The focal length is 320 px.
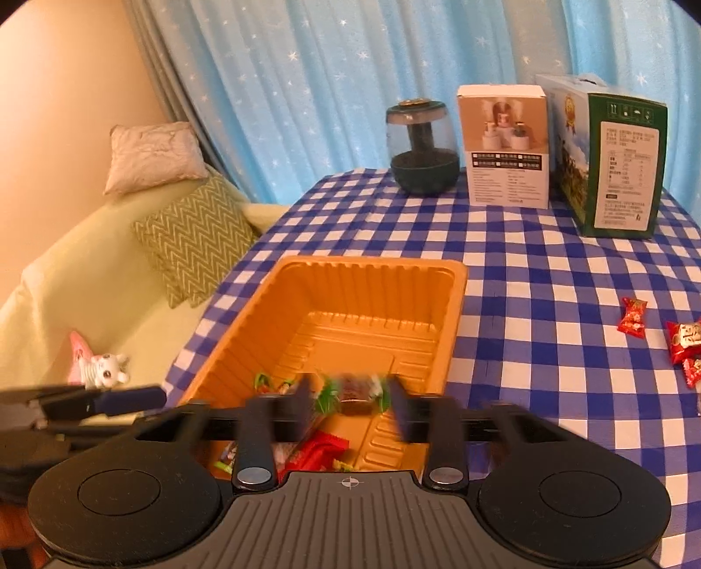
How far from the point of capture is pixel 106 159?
1058mm

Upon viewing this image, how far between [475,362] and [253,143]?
3.856 feet

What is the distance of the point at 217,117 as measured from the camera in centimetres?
109.7

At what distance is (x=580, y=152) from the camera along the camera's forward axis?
0.314 m

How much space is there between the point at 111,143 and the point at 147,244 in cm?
59.1

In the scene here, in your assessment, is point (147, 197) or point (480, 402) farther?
point (147, 197)

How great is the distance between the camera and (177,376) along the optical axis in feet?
1.215

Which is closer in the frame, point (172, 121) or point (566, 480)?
point (566, 480)

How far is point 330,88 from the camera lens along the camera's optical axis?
0.796 meters

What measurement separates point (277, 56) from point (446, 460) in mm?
1069

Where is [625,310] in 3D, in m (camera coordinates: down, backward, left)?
(0.008, -0.263, -0.299)

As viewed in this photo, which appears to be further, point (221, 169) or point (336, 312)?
point (221, 169)

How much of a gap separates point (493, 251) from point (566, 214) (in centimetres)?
15.8

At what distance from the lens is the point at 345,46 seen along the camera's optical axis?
0.666 meters

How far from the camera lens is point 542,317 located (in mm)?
297

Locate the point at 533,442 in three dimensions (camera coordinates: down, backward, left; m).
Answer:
(0.036, -0.069, -0.047)

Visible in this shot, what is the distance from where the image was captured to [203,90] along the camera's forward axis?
1007 millimetres

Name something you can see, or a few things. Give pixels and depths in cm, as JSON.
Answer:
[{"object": "tray", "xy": [368, 265], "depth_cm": 33.2}, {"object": "small toy", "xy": [99, 365], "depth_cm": 85.4}]
